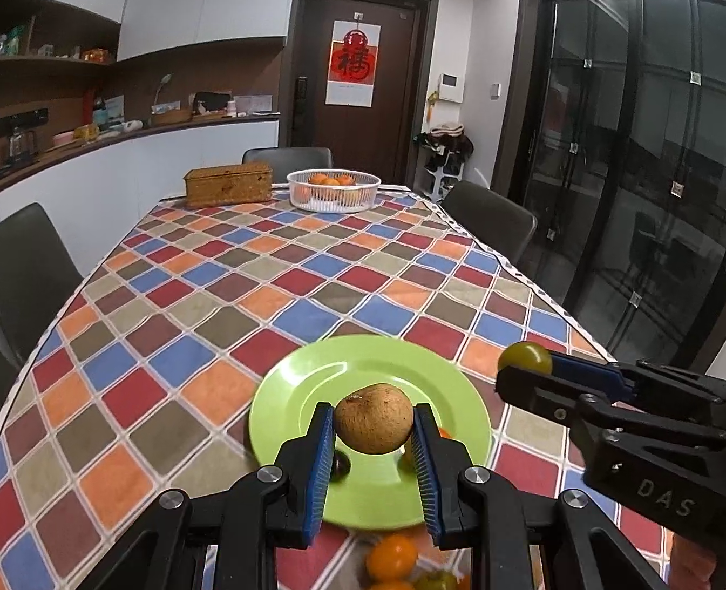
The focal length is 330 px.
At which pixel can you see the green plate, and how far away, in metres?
(377,364), 0.352 metres

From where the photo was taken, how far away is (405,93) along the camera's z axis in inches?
84.01

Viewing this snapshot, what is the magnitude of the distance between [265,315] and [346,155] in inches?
84.95

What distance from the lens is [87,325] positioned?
0.371m

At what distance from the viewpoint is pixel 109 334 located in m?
0.362

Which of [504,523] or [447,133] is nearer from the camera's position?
[504,523]

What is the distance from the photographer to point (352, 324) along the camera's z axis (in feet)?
1.410

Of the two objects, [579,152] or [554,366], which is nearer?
[554,366]

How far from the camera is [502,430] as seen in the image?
294mm

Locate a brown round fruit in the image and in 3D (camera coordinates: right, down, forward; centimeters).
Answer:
[374, 418], at (0.4, 4.1, 10.4)

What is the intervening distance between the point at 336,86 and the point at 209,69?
2.911 feet

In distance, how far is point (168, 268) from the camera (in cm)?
52.9

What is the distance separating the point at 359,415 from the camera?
10.6 cm

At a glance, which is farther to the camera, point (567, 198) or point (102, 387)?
point (567, 198)

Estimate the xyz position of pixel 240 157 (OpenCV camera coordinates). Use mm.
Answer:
(-703, -806, 1714)

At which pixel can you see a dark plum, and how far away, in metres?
(341, 467), 0.227 metres

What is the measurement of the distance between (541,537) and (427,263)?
0.574m

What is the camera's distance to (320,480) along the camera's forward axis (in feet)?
0.281

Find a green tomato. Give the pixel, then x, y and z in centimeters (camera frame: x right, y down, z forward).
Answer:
(436, 587), at (4.6, 18.6, 14.8)

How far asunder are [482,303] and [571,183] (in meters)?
1.378

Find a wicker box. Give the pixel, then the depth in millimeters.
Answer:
[229,183], 843 millimeters

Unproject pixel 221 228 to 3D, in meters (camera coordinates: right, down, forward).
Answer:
(-0.323, -0.157, 0.701)
